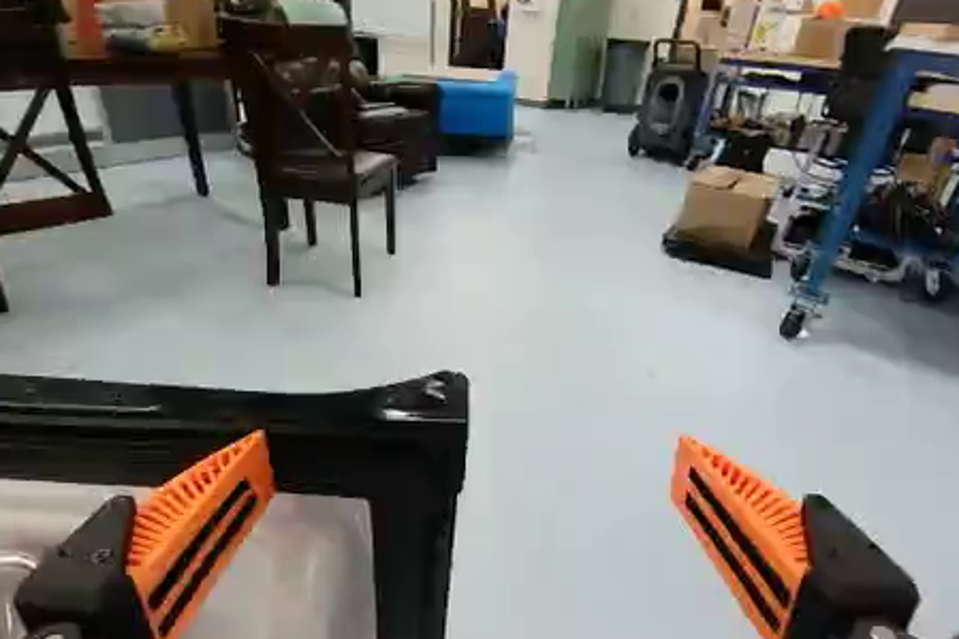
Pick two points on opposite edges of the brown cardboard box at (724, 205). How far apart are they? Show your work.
Actual span ≈ 39.0 cm
Endpoints: (686, 192), (763, 219)
Span in the image = sqrt((763 - 686)^2 + (219 - 192)^2) = 82 px
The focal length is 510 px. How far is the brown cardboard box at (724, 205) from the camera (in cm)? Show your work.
Depth = focal length * actual span / span in the image = 510 * 39.0 / 82 = 242.6 cm
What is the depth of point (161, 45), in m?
1.824
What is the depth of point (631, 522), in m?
1.149
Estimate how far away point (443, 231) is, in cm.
264.8
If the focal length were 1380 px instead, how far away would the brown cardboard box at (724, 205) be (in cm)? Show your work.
Depth = focal length * actual span / span in the image = 1380 * 39.0 / 82 = 656.3 cm
